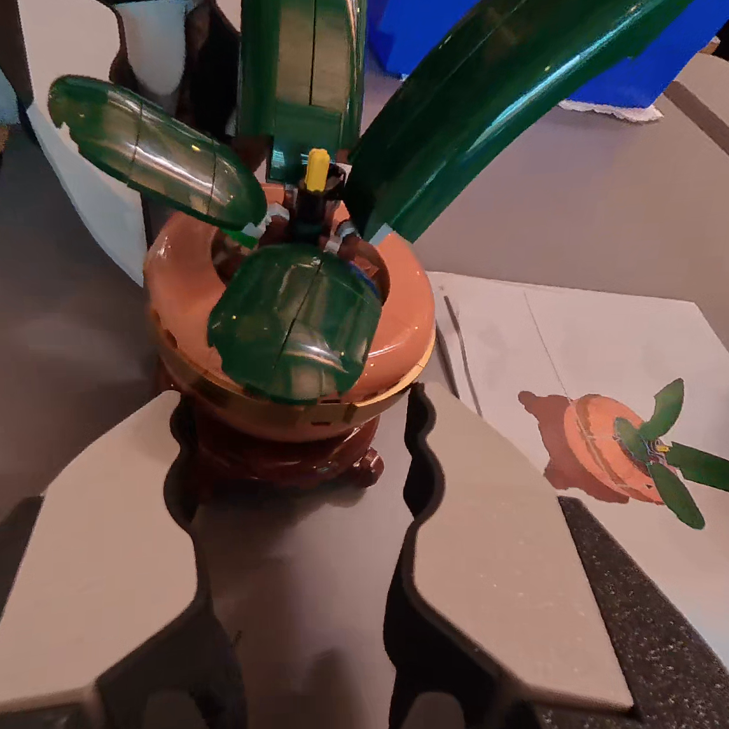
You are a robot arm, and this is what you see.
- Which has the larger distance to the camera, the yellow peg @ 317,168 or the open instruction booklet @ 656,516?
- My answer is the open instruction booklet.
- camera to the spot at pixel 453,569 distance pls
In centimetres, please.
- It's 7.5 cm away.
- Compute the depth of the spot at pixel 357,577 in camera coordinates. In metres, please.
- Roughly 0.162 m.
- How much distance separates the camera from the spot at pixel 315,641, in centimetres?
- Around 14.5 cm.
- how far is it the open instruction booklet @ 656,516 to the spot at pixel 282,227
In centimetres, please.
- roughly 18.9 cm
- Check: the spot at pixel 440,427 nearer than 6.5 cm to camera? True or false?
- false
